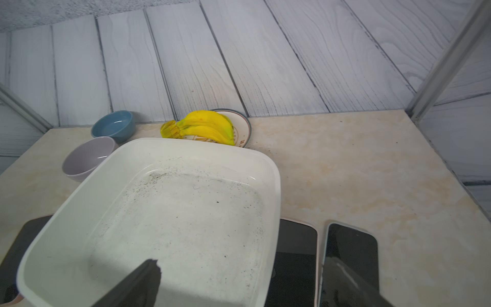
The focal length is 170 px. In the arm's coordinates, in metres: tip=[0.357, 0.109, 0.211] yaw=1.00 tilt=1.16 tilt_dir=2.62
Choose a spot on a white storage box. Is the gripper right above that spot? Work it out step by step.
White storage box: pixel (178, 201)
Spot straight below the gripper: (257, 287)
Gap right in the image ≈ -0.158 m
Gap up in the image ≈ 0.140 m
Image right, in the arm's axes = (cos(yaw), sin(yaw)) = (cos(1.00), sin(1.00)) = (0.540, 0.841)
Image up, in the arm's axes = (-sin(yaw), cos(yaw)) = (-0.841, 0.540)
Move = gap right * image right + gap up * image up = -0.158 * (0.540, 0.841) + 0.140 * (-0.841, 0.540) = (-0.203, -0.057) m
Target = tip + move = (0.357, 0.109) + (-0.203, -0.057) = (0.154, 0.052) m
Distance to move = sqrt((-0.203)^2 + (-0.057)^2) = 0.211 m
Lined up (within 0.02 m)? 0.211 >= 0.02, so no
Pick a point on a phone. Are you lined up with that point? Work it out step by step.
Phone: pixel (352, 245)
Spot straight below the gripper: (257, 287)
Gap right in the image ≈ 0.143 m
Gap up in the image ≈ 0.055 m
Image right, in the arm's axes = (cos(yaw), sin(yaw)) = (cos(1.00), sin(1.00)) = (0.540, 0.841)
Image up, in the arm's axes = (-sin(yaw), cos(yaw)) = (-0.841, 0.540)
Move = gap right * image right + gap up * image up = 0.143 * (0.540, 0.841) + 0.055 * (-0.841, 0.540) = (0.031, 0.150) m
Target = tip + move = (0.357, 0.109) + (0.031, 0.150) = (0.388, 0.259) m
Distance to move = sqrt(0.031^2 + 0.150^2) = 0.153 m
Lined up (within 0.02 m)? 0.153 >= 0.02, so no
